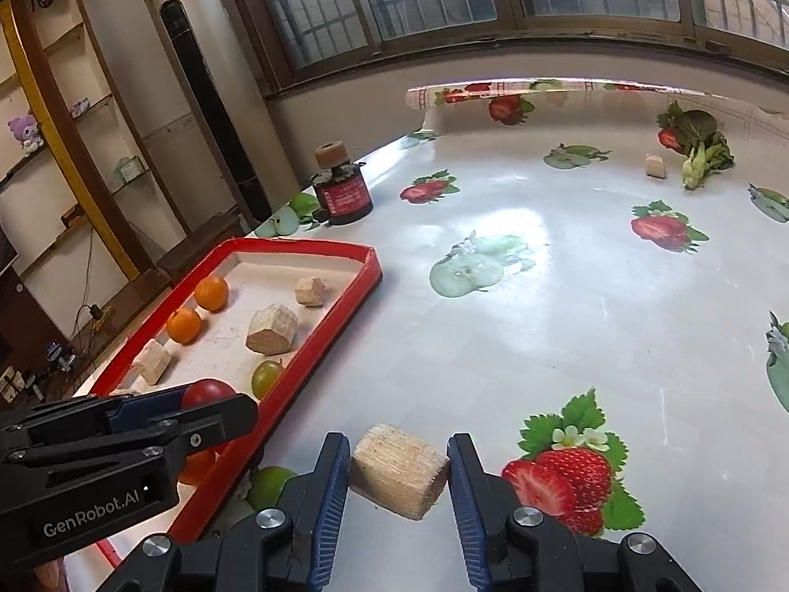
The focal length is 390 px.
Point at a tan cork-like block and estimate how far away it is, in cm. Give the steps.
Location: (400, 470)
Endpoints: (352, 449), (440, 493)
Apparent size = sqrt((440 - 352)^2 + (493 - 449)^2) = 98 px
Physical size ≈ 3.0 cm
Depth = focal length * physical size / apparent size = 390 * 3.0 / 98 = 11.9 cm
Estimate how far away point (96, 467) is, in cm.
8.4
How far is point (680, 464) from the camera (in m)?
0.150
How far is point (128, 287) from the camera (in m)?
1.738
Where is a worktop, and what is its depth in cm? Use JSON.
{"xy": [575, 314], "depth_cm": 23.8}
